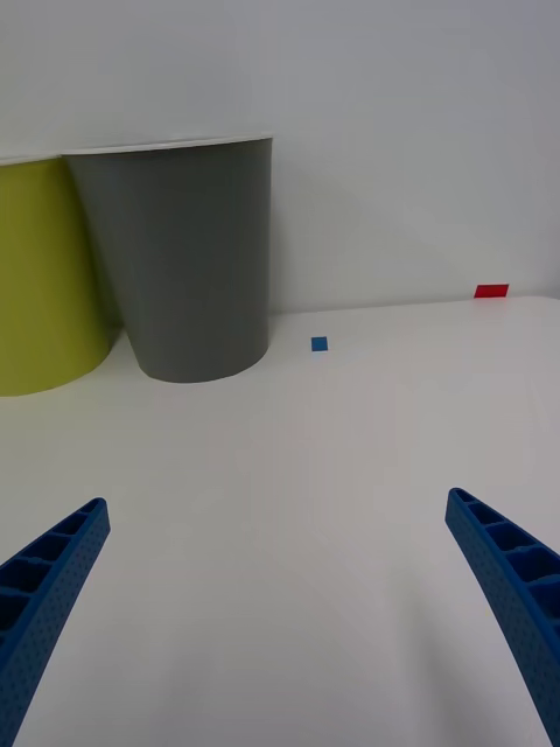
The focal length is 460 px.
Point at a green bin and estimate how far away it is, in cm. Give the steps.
Position in the image: (41, 280)
Endpoints: (58, 160), (58, 385)
Size in the image = 385 − 160 = 225 px
Physical size ≈ 23.0 cm
Distance from the camera = focal length × physical size ÷ size in the image = 460 × 23.0 ÷ 225 = 47.0 cm
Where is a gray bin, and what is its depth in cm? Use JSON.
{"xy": [194, 269], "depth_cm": 42.3}
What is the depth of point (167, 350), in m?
0.472
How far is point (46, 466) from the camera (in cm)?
38.5
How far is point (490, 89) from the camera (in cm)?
50.3
